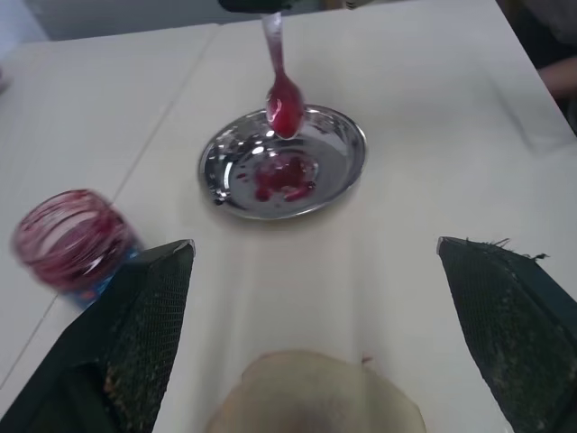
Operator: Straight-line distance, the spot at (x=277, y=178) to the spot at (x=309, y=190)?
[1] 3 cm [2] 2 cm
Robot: [1]
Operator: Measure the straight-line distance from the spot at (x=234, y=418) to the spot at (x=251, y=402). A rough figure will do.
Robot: 1 cm
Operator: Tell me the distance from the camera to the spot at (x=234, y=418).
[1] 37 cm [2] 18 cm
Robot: [2]
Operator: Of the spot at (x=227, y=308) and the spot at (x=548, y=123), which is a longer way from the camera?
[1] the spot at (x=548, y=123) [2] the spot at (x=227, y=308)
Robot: [1]
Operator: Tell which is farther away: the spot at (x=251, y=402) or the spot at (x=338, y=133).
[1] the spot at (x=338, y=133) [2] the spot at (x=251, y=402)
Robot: [1]
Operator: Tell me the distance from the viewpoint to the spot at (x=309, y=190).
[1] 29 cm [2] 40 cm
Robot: [1]
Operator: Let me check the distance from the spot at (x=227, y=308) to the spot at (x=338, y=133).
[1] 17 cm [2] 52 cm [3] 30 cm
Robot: [1]
